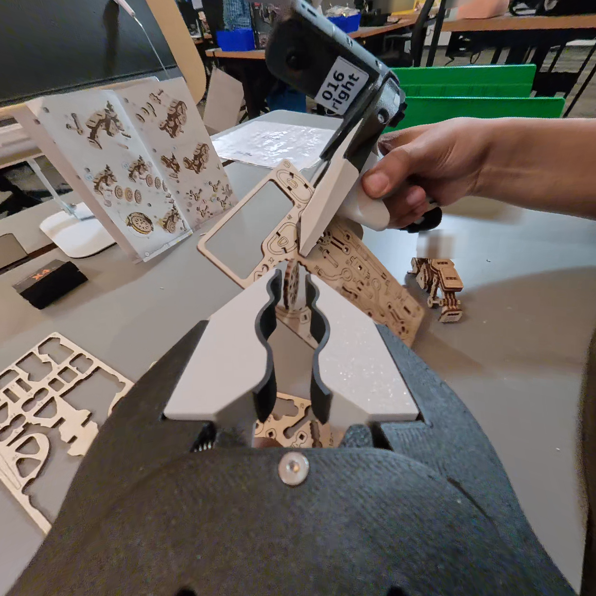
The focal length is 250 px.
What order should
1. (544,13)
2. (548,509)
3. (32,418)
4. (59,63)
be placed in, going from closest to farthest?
(548,509) < (32,418) < (59,63) < (544,13)

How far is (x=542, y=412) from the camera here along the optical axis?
181mm

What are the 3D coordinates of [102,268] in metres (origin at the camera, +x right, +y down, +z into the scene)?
(-0.250, -0.038, 0.320)

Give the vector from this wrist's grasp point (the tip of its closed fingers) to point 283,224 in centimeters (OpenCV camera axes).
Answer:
(-0.9, -3.2, 0.7)

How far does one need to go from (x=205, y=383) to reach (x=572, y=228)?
444 millimetres

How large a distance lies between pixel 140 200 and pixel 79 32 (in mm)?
167

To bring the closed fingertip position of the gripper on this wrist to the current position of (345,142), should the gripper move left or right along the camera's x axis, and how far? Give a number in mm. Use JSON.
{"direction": "right", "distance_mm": 33}

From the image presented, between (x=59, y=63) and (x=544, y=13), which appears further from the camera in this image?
(x=544, y=13)

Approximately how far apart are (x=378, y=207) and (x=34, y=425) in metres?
0.32

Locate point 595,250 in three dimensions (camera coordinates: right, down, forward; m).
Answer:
(0.332, -0.053, 0.279)

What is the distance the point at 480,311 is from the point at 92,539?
28.9 centimetres

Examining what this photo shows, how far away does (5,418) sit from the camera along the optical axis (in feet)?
0.67

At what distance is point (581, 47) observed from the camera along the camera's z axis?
2828 mm

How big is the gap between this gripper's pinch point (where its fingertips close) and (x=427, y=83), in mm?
589

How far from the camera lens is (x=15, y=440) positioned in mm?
192

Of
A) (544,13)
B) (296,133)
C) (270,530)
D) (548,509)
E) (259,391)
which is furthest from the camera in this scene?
(544,13)

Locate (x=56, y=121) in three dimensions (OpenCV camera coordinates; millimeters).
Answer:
(-224, -163, 232)

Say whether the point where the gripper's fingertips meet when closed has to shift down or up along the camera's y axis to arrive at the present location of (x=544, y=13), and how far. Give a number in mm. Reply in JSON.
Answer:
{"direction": "up", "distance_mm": 1158}

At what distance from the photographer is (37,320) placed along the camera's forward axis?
0.27 metres

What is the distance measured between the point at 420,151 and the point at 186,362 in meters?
0.20

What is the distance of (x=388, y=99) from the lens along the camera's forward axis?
0.16m

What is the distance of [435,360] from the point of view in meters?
0.21

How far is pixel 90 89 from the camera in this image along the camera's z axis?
268mm

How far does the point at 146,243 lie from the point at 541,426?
0.41m

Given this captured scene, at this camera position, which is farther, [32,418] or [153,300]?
[153,300]

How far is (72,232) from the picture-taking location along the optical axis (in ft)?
1.23

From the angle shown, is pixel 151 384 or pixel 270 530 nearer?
pixel 270 530
